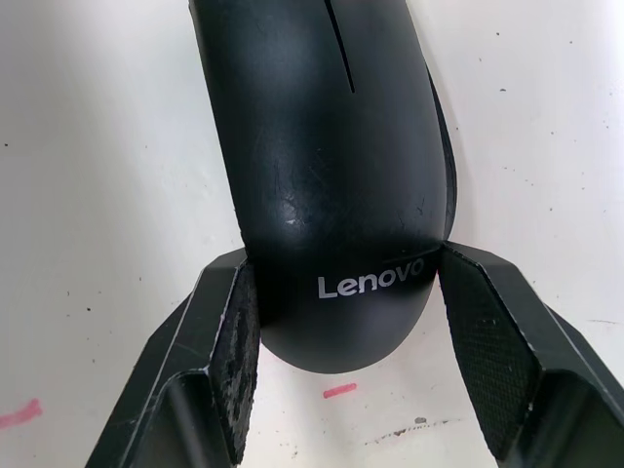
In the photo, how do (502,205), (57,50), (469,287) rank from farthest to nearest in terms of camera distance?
(502,205), (57,50), (469,287)

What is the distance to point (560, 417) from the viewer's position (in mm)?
56

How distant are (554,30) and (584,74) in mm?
19

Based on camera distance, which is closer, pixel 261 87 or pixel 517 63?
pixel 261 87

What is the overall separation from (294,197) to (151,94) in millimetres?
60

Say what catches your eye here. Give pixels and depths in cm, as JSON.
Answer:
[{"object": "glossy black mouse cover", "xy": [331, 146], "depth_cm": 8.1}]

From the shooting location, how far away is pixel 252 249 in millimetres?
86

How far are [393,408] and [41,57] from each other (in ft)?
0.49

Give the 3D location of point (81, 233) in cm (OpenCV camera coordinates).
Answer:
(-6.5, 0.1, 10.7)

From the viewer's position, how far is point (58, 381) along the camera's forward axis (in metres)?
0.11

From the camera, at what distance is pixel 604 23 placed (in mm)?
127

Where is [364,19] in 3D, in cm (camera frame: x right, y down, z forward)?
(1.3, -4.9, 8.6)

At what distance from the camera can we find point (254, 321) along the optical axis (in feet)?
0.28

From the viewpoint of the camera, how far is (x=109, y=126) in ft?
0.35

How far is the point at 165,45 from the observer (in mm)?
108

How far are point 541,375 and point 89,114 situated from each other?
12.2cm

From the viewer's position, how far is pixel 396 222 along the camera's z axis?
8.3 cm

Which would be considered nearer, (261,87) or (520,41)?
(261,87)
